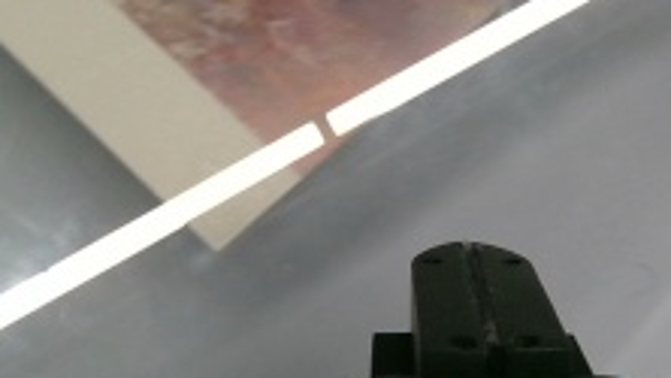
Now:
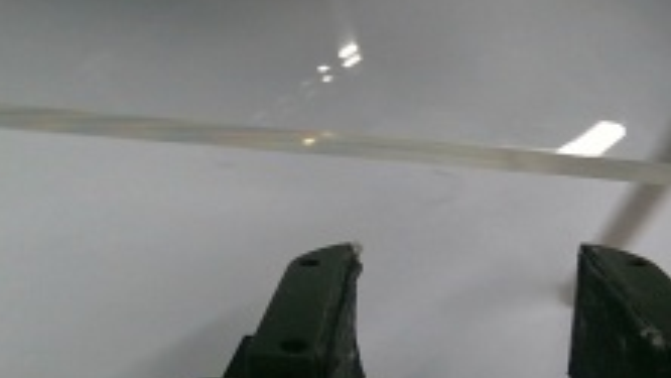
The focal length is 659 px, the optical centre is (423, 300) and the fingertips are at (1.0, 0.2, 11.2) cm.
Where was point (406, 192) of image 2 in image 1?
[605, 279]
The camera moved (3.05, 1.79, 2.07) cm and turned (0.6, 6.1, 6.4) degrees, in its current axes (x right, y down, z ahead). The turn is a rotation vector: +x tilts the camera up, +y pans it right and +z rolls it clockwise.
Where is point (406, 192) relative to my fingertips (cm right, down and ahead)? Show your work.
Match in image 1: (605, 279)
Lens distortion: small
With the camera's turn undone = (605, 279) rotated by (-0.6, -6.1, -6.4) degrees = (528, 270)
Parallax in x = 528 - 406 = 122 px
Pixels from centre = 528 - 423 = 105 px
Depth = (focal length × move right - pixels from centre × move ahead) / parallax = (659 × 3.05 - 105 × 2.07) / 122 = (2009.95 - 217.35) / 122 = 1792.6 / 122 = 14.7 cm
Right of the camera = (x - centre x) × depth / focal length = (406 - 423) × 14.7 / 659 = -0.4 cm
Down from the camera = (y - centre y) × depth / focal length = (192 - 300) × 14.7 / 659 = -2.4 cm
From the fingertips = (right, down, depth) - fingertips = (-0.4, -2.4, 14.7) - (1.0, 0.2, 11.2) = (-1.4, -2.6, 3.5) cm
Would closing now pinch that exact spot? no
